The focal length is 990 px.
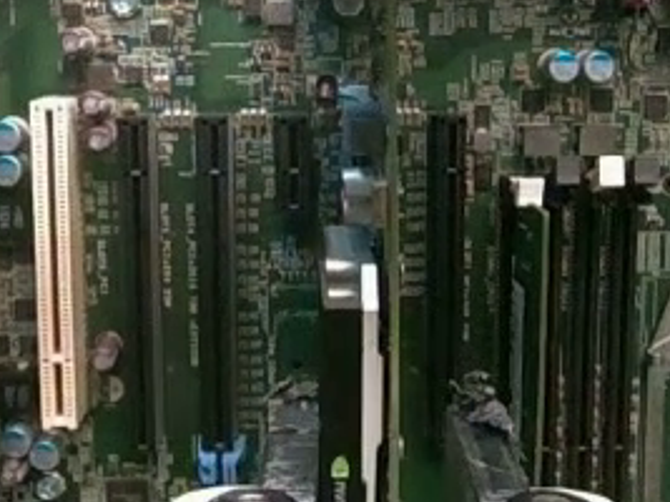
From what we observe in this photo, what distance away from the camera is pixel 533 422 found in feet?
0.875

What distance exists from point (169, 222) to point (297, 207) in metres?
0.035

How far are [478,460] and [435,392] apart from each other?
137mm

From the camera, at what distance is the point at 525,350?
25.5 cm

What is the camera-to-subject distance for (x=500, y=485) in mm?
130

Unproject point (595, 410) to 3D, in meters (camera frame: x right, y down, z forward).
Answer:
(0.072, 0.043, 0.279)

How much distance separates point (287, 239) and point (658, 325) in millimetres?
104

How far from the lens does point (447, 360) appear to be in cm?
27.3

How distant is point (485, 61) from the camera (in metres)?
0.258

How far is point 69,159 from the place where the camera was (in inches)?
9.73

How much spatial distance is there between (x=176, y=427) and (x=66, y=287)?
5.2 centimetres

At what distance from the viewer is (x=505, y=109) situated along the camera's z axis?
0.261 m

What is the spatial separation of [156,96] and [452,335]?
10.1 cm

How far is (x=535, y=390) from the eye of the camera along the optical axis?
0.268m

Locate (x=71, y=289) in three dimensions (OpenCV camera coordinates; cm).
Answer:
(-6.7, 0.9, 25.4)

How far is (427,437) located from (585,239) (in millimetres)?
70

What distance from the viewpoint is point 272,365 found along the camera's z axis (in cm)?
27.5

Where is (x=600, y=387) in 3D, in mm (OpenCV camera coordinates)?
(73, 37, 278)
